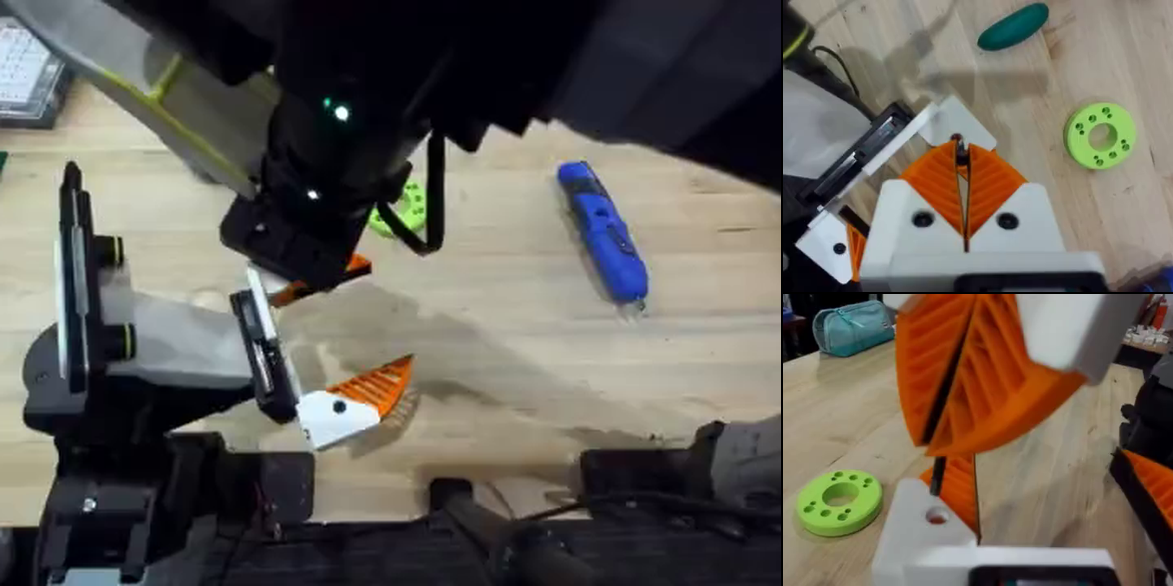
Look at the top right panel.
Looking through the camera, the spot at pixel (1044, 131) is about 41.0 centimeters away.
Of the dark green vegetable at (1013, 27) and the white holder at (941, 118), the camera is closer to the white holder.
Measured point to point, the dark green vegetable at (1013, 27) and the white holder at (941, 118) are 18.9 centimeters apart.
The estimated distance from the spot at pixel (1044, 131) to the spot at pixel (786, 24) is 34.7 centimeters.
